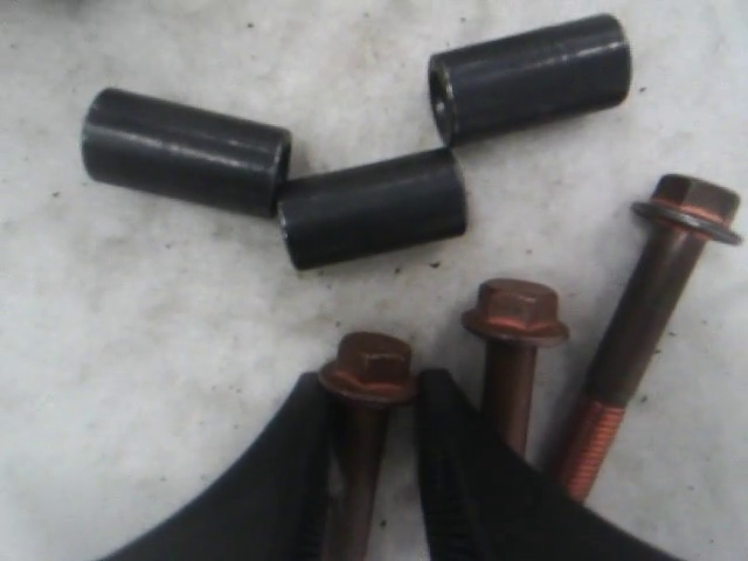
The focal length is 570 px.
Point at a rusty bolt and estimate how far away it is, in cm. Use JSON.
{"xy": [369, 376], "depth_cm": 10.4}
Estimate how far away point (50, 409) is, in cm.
11.8
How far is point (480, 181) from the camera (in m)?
0.119
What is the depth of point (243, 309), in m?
0.118
